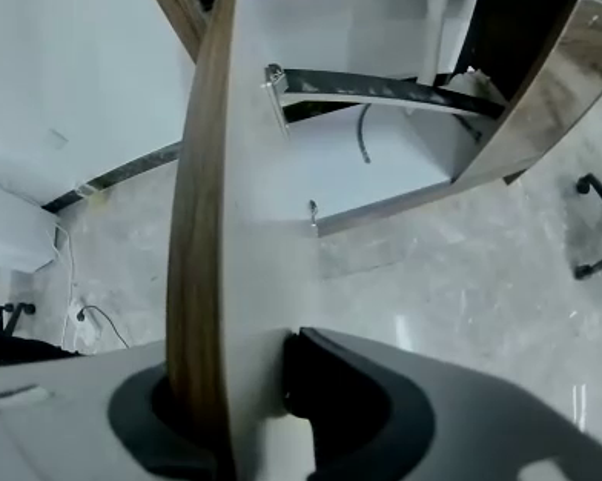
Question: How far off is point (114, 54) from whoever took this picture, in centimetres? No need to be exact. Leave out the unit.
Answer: 38

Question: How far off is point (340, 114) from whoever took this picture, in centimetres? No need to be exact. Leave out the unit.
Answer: 57

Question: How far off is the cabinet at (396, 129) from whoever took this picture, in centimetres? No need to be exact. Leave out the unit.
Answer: 53

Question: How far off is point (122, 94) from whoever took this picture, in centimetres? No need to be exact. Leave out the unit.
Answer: 50

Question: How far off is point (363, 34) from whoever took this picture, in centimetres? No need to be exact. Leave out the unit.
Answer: 50

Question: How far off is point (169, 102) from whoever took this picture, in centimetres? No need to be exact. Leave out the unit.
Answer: 59

